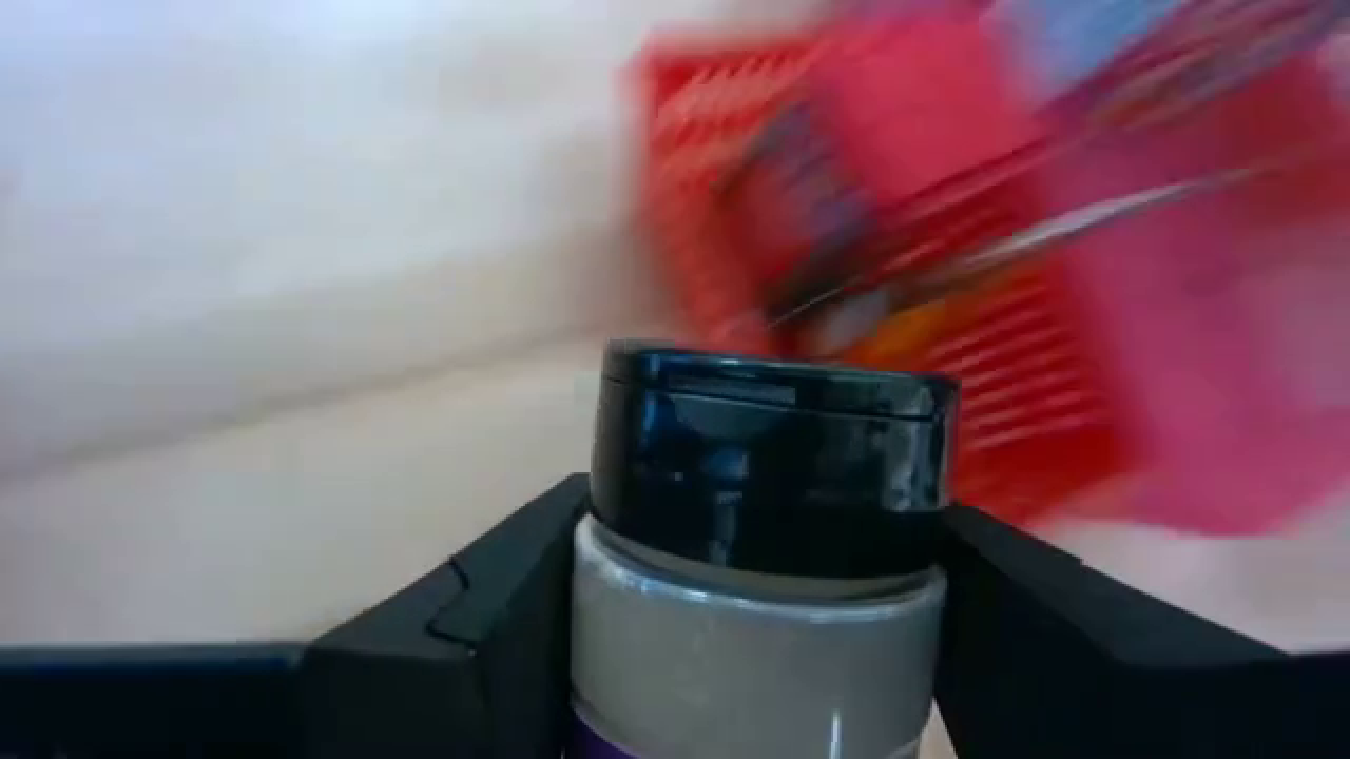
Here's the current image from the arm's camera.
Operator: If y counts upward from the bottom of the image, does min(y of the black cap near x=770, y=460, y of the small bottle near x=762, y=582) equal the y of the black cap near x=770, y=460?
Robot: no
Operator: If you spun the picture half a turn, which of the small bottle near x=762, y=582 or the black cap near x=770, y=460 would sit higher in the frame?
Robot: the small bottle
